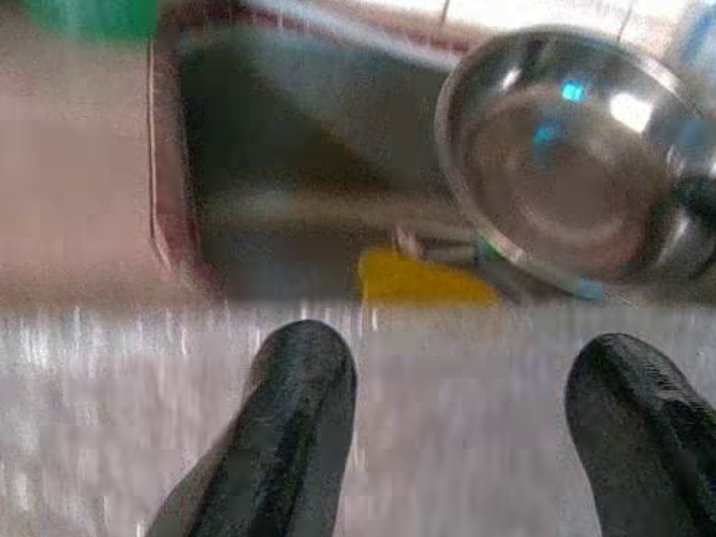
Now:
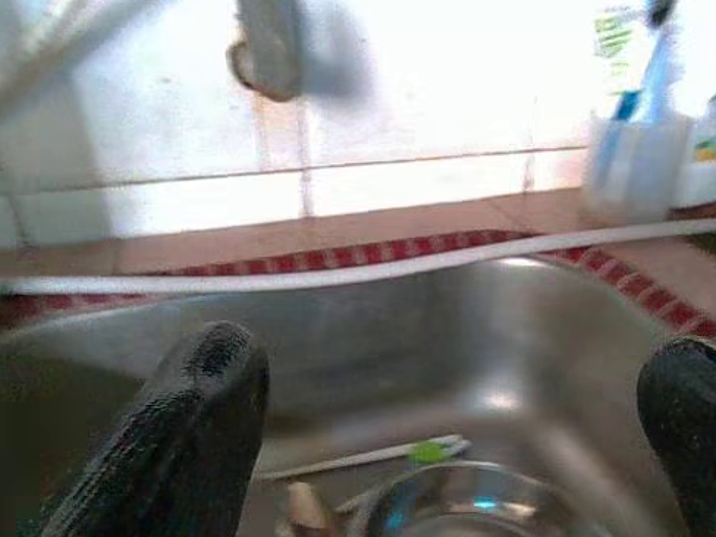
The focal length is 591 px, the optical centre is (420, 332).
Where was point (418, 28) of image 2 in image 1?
out of view
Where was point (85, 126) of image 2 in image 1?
out of view
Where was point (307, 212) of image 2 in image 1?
[443, 12]
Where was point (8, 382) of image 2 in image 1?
[227, 72]
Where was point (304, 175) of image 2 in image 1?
out of view
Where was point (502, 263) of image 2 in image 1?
hidden
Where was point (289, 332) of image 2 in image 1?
[426, 106]
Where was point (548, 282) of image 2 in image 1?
hidden
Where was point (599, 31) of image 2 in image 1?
out of view
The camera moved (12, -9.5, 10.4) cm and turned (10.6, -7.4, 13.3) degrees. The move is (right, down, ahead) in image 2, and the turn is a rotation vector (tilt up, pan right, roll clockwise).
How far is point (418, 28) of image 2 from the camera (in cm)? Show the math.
Match in image 1: out of view, so can't triangulate
Depth by eye ≈ 41.6 cm
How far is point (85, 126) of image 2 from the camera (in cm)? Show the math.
Match in image 1: out of view, so can't triangulate
Depth by eye ≈ 36.5 cm
